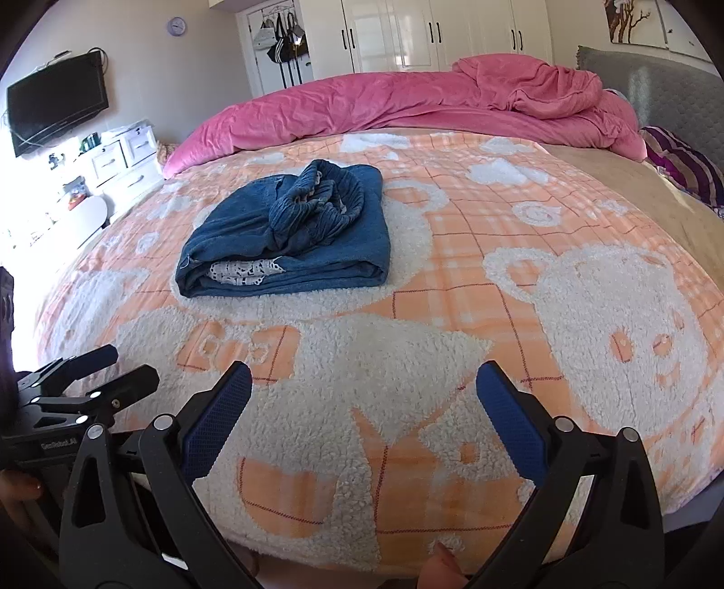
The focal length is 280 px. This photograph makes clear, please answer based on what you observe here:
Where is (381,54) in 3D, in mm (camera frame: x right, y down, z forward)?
(186, -2161, 1902)

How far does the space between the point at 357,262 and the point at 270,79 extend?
357.3 centimetres

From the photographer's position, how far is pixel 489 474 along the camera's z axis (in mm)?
100

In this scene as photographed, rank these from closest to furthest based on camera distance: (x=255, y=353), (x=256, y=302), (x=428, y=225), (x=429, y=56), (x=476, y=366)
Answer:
(x=476, y=366) → (x=255, y=353) → (x=256, y=302) → (x=428, y=225) → (x=429, y=56)

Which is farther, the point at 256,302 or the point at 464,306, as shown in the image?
the point at 256,302

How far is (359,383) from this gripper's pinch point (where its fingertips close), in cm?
2.6

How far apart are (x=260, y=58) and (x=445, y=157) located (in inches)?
134.15

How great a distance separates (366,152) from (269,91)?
10.582 feet

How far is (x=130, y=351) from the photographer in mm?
186

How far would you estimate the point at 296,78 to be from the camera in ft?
8.27

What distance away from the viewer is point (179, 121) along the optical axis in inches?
65.36

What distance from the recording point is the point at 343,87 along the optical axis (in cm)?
71.1

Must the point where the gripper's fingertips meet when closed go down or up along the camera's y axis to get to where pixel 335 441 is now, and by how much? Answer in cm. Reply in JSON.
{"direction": "down", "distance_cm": 4.1}

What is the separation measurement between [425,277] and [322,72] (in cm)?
279.5

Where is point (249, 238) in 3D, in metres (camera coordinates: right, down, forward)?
(-0.086, -0.038, 0.200)

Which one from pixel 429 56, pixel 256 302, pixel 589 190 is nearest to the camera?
pixel 256 302

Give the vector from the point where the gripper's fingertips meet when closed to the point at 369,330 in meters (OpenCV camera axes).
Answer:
(0.004, -0.010, 0.049)

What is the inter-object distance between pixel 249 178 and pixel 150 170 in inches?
53.34

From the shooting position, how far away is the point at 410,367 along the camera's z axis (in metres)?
0.15

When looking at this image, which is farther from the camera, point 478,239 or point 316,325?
point 478,239

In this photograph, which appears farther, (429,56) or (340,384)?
(429,56)

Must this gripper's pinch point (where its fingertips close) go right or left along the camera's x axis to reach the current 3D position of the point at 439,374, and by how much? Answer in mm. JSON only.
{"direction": "right", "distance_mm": 42}

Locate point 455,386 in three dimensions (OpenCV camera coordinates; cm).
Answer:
(5.0, 5.2, 13.7)

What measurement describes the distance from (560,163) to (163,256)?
70.2 centimetres

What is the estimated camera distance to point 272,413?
5.53 inches

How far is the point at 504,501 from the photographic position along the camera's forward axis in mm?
89

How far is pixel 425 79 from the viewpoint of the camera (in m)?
0.69
